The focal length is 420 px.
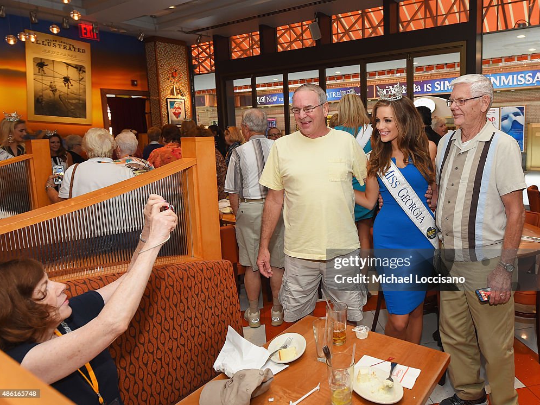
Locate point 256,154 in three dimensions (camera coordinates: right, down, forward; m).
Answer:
(-0.10, -0.38, 3.29)

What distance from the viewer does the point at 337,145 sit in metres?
2.30

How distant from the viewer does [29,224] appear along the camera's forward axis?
153 cm

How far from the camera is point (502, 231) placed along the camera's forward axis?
1.94 meters

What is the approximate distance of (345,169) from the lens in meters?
2.28

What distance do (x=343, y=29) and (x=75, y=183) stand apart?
6.89 m

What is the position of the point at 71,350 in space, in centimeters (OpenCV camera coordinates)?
(-54, 40, 113)

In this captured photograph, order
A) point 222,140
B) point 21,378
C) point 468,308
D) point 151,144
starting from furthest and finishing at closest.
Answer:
point 222,140, point 151,144, point 468,308, point 21,378

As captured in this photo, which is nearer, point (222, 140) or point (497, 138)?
point (497, 138)

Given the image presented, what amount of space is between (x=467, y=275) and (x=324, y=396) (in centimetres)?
108

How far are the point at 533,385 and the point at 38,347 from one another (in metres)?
2.63

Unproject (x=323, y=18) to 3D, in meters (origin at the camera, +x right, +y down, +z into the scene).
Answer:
(1.07, -3.66, 8.33)

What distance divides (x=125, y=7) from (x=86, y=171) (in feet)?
21.1

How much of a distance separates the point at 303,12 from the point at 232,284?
7.53 metres

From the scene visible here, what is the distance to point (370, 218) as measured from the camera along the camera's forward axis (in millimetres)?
3777

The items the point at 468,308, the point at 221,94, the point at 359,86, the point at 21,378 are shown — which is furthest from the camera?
the point at 221,94

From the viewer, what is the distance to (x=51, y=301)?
123 centimetres

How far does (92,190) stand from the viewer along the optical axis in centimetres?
284

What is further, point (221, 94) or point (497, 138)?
point (221, 94)

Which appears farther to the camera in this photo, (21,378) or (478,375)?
(478,375)

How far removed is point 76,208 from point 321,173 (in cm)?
122

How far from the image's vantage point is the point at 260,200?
334 cm

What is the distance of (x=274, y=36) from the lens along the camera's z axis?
9242 mm
